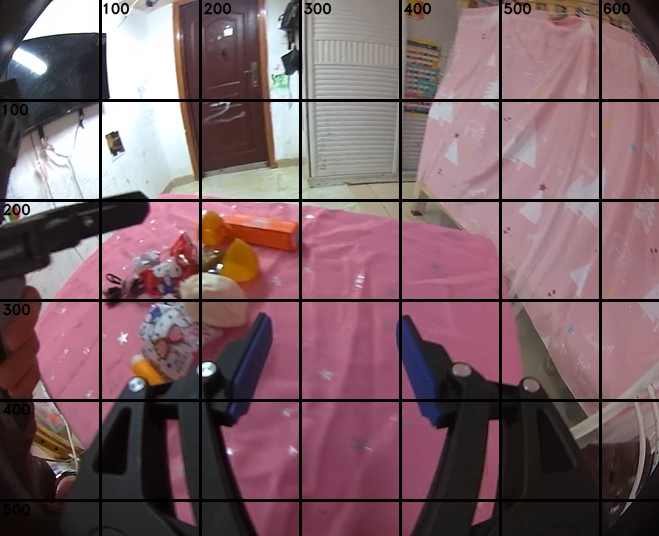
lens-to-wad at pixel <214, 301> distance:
6.5 inches
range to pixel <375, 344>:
7.5 inches
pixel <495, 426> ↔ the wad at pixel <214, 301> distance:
8.9 inches
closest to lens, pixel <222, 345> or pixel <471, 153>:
pixel <222, 345>
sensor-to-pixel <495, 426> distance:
5.0 inches
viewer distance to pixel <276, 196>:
77.6 inches
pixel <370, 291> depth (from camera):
9.2 inches
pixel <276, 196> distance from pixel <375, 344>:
76.4 inches
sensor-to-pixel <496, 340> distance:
7.3 inches
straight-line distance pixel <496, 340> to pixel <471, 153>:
48.1 inches
